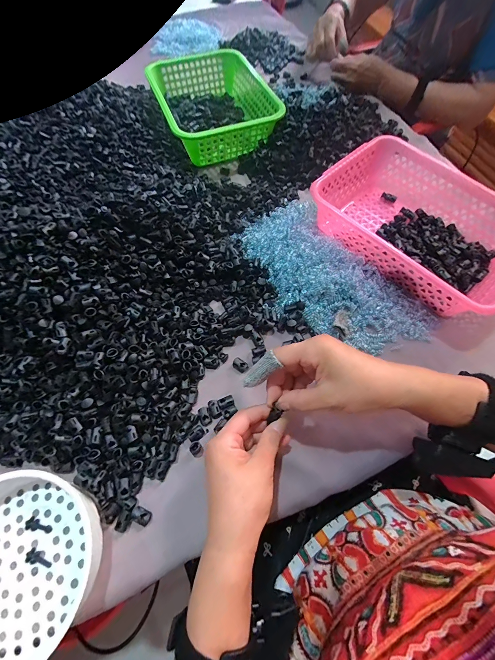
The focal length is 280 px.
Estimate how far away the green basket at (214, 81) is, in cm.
60.3
